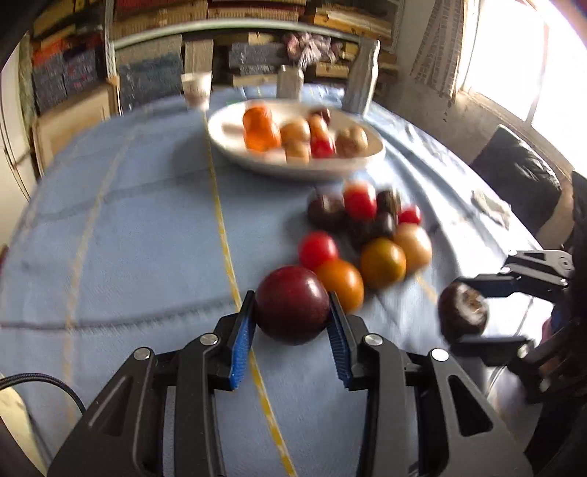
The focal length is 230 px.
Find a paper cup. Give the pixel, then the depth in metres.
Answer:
(196, 86), 0.365 metres

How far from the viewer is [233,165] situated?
0.853 ft

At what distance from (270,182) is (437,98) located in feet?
5.21

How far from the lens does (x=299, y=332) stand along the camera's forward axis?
0.09 m

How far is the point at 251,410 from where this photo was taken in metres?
0.10

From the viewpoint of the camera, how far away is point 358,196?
18.1cm

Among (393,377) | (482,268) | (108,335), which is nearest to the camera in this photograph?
(393,377)

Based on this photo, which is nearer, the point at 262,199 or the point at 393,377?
the point at 393,377

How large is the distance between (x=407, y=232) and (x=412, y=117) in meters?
1.69

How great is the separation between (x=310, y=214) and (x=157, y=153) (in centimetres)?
24.9

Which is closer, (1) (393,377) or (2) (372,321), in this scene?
(1) (393,377)

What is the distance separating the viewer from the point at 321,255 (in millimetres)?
154

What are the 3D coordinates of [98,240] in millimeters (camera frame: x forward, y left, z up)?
(166, 192, 2)

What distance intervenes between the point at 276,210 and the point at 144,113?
487 mm

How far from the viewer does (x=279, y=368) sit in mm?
123

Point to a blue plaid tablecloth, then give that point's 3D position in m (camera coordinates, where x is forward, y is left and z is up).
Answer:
(139, 235), at (0.177, 0.141, 0.006)

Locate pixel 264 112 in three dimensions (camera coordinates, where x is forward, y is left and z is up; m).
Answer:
(0.291, 0.037, 0.190)

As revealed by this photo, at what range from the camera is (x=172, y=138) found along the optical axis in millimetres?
309

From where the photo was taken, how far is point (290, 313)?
0.300 ft
